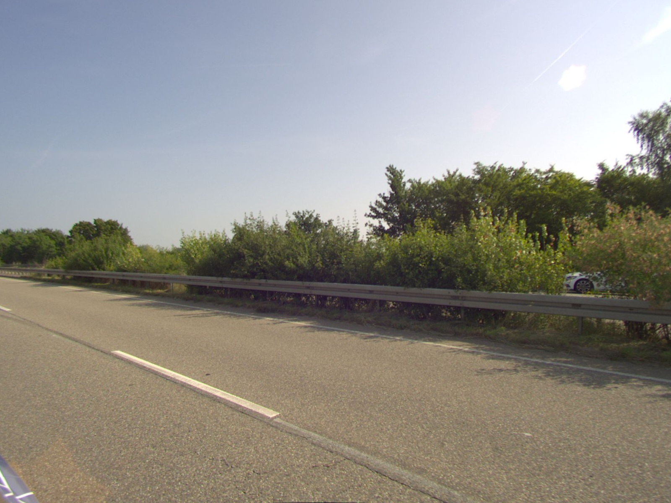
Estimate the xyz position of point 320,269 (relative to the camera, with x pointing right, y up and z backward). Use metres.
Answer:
(-0.38, -0.43, -10.12)

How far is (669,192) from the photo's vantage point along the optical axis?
2394 cm

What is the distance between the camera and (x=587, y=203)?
77.1ft

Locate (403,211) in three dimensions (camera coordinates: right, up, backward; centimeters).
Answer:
(536, 311, -3337)

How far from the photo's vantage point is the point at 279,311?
10395 millimetres

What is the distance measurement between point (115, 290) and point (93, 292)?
1057mm

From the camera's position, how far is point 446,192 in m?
27.7

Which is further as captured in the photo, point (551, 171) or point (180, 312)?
point (551, 171)

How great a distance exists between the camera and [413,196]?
36.7m

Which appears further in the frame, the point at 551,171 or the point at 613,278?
the point at 551,171

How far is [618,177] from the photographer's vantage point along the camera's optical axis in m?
27.1

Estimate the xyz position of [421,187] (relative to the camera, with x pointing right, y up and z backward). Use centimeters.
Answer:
(679, 496, -3334)

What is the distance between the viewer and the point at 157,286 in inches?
684

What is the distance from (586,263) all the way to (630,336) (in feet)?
4.01

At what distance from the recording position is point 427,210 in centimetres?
3313

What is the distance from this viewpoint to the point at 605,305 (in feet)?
20.7

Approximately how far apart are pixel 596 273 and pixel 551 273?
652 millimetres

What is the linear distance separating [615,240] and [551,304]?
1295 mm

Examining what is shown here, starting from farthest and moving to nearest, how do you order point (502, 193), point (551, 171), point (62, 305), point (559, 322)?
point (502, 193)
point (551, 171)
point (62, 305)
point (559, 322)

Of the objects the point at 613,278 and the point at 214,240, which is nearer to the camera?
the point at 613,278

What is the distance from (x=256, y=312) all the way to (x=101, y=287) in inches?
478

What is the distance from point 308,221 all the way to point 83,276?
26216mm

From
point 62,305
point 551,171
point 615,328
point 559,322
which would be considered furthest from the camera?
point 551,171
